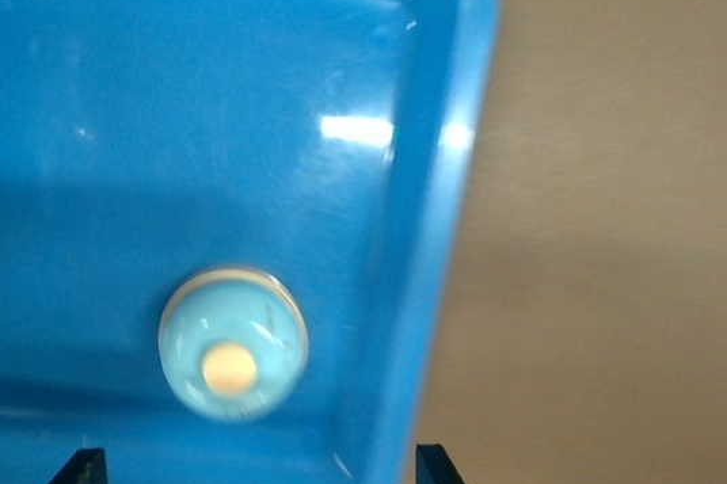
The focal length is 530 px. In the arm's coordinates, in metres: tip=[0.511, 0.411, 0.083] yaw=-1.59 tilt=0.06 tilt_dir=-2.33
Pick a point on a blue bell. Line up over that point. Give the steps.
Blue bell: at (232, 343)
Where the gripper would land: (262, 394)
Error right in the image ≈ -0.011 m
Error up in the image ≈ 0.023 m
Image right, in the arm's axes = (cos(yaw), sin(yaw)) = (cos(-1.59), sin(-1.59)) = (-0.019, -1.000)
Image up, in the arm's axes = (-sin(yaw), cos(yaw)) = (1.000, -0.019)
Move = error right × image right + error up × image up = -0.011 × (-0.019, -1.000) + 0.023 × (1.000, -0.019) = (0.023, 0.011) m
Target = tip + move = (0.511, 0.411) + (0.023, 0.011) = (0.534, 0.422) m
Length of the move = √(0.023² + 0.011²) = 0.025 m
Lined up to begin with (within 0.02 m)? 0.025 ≥ 0.02, so no
